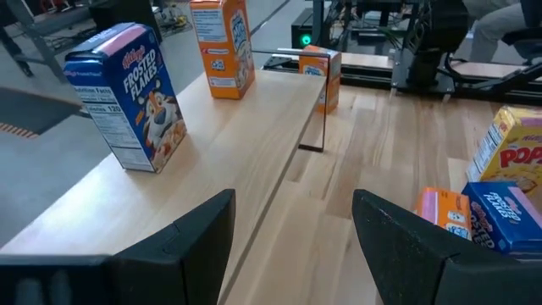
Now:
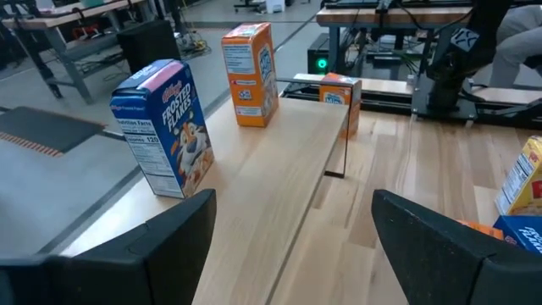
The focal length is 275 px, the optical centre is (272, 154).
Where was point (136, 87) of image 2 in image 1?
[92, 51]
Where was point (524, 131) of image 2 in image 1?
[498, 105]
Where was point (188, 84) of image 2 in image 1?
[152, 50]
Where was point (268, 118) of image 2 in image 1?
[243, 90]
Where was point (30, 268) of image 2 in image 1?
on the gripper
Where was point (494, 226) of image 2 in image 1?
[462, 192]
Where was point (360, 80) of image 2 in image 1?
[340, 53]
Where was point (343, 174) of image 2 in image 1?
[322, 149]
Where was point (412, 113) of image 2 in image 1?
[392, 87]
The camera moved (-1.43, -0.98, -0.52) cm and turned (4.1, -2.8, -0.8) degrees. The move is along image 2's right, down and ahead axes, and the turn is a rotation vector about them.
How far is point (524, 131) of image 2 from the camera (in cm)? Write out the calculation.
In image 1: (498, 105)
Lens distortion: small
Without the rotation = (498, 105) rotated by (-4.1, 2.8, 0.8) degrees = (520, 127)
Disparity in x = 520 - 524 = -4 px, too small to triangulate
Depth by eye ≈ 54.8 cm
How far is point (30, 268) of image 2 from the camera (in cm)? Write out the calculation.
In image 1: it moves with the camera, so can't triangulate
Depth by eye ≈ 3.5 cm
